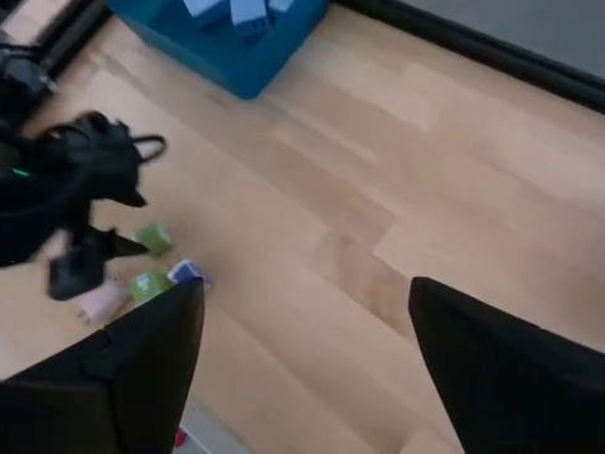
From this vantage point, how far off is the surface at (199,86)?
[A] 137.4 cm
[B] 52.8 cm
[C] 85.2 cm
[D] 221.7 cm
[B] 52.8 cm

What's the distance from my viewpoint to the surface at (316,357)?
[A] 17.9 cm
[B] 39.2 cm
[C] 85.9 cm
[B] 39.2 cm

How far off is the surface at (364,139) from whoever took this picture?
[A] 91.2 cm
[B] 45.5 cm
[B] 45.5 cm

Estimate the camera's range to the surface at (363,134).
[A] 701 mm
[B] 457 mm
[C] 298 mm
[B] 457 mm

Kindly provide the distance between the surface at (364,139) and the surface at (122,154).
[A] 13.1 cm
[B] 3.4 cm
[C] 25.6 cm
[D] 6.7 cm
[C] 25.6 cm

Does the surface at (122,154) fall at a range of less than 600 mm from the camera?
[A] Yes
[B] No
[A] Yes

